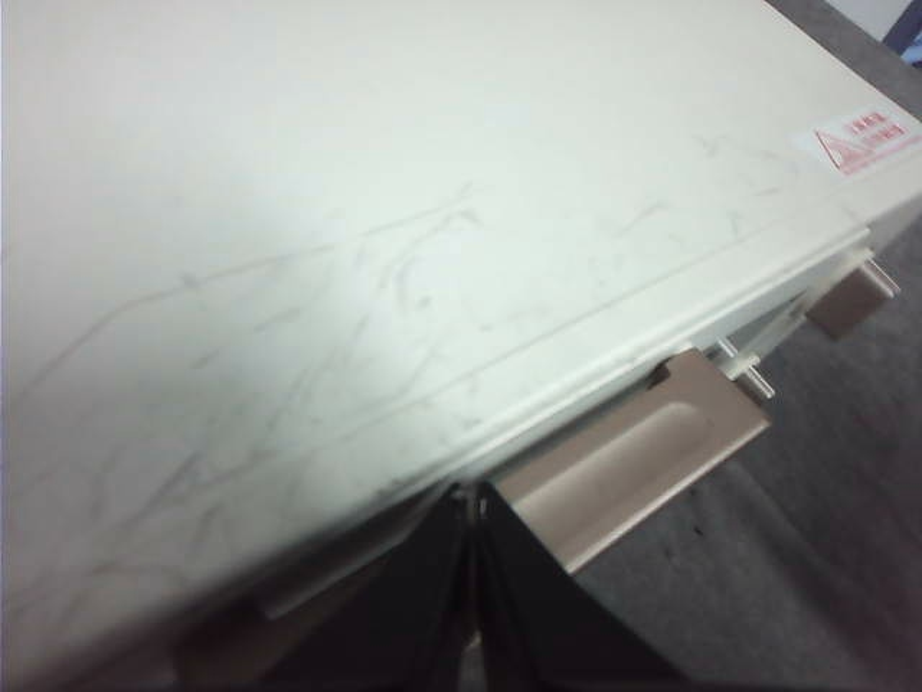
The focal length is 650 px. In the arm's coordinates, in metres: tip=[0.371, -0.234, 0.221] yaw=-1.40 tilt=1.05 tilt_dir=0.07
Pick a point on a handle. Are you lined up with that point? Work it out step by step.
Handle: pixel (641, 460)
Going straight down, the gripper lands at: (471, 479)
Error right in the picture ≈ 0.038 m
Error up in the picture ≈ 0.008 m
Picture right, in the arm's axes = (cos(yaw), sin(yaw)) = (cos(-1.40), sin(-1.40)) = (0.170, -0.985)
Picture up, in the arm's axes = (-sin(yaw), cos(yaw)) = (0.985, 0.170)
Move = error right · picture right + error up · picture up = 0.038 · (0.170, -0.985) + 0.008 · (0.985, 0.170) = (0.014, -0.036) m
Goal = tip + move = (0.371, -0.234) + (0.014, -0.036) = (0.385, -0.270) m
Distance to move = √(0.014² + (-0.036)²) = 0.039 m
Lined up (within 0.02 m)? 0.039 ≥ 0.02, so no
